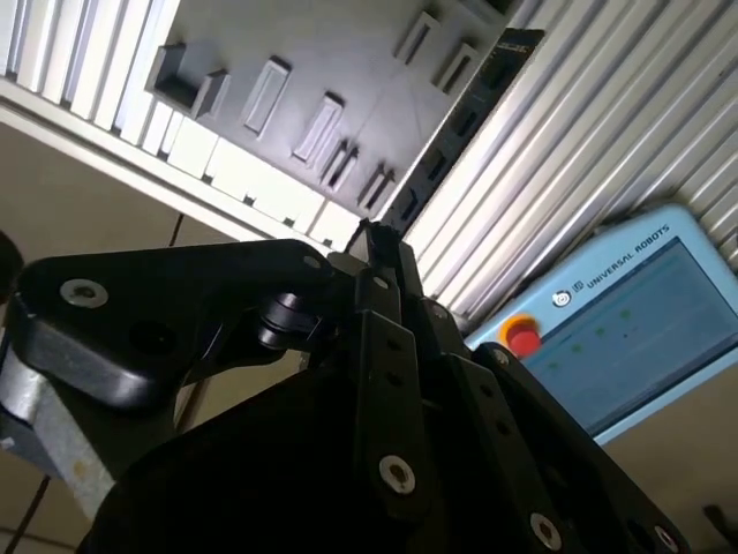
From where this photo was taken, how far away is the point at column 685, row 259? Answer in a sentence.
The camera is separated from the point at column 685, row 259 by 39.5 centimetres.
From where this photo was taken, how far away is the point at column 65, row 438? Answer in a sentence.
The camera is separated from the point at column 65, row 438 by 6.5 centimetres.
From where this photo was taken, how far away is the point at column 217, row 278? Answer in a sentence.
The camera is separated from the point at column 217, row 278 by 9.0 centimetres.
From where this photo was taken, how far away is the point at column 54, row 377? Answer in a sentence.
The camera is separated from the point at column 54, row 377 by 6.7 centimetres.
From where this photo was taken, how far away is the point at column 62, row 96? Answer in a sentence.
The camera is separated from the point at column 62, row 96 by 35.9 centimetres.
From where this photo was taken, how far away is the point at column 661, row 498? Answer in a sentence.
The camera is separated from the point at column 661, row 498 by 189.2 centimetres.
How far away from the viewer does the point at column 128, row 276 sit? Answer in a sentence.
The range from the camera to the point at column 128, row 276 is 7.9 centimetres.
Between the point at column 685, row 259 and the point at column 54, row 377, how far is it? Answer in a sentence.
Going straight from the point at column 54, row 377 to the point at column 685, row 259 covers 46.2 centimetres.
